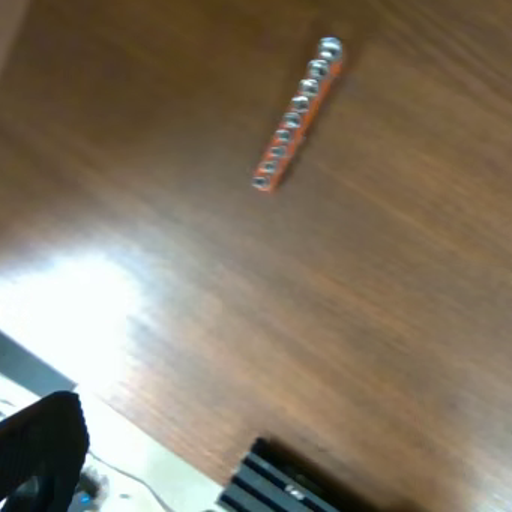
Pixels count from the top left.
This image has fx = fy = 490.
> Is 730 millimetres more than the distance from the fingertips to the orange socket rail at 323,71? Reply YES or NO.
YES
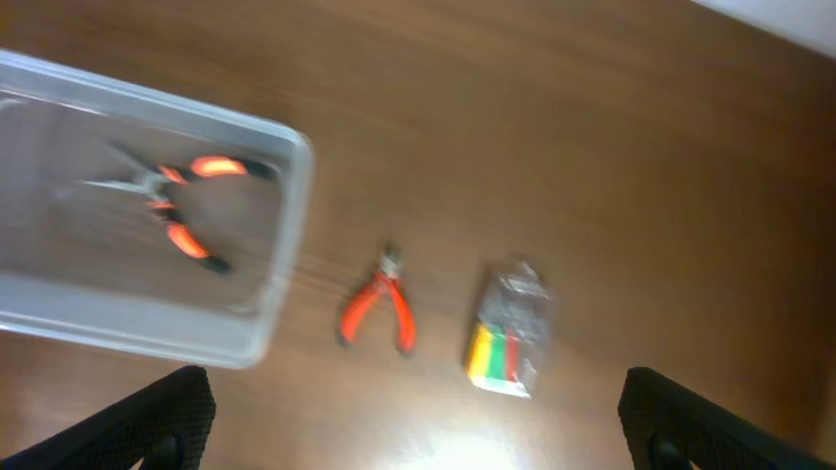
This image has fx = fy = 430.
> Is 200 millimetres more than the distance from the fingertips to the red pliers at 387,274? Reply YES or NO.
NO
